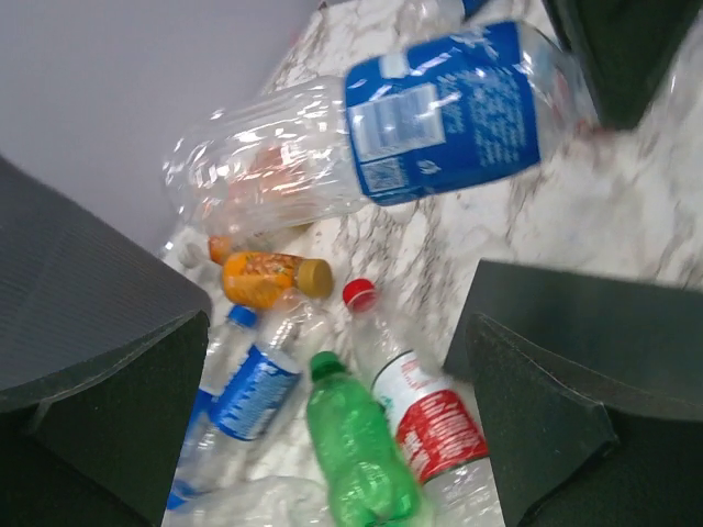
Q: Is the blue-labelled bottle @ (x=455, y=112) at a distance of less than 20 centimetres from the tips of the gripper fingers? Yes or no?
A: Yes.
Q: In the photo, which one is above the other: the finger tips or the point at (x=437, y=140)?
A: The point at (x=437, y=140) appears above the finger tips in the photo.
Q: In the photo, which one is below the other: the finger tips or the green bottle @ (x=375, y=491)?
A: The green bottle @ (x=375, y=491) appears below the finger tips in the photo.
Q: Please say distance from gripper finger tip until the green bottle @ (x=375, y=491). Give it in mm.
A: About 177 millimetres straight-line.
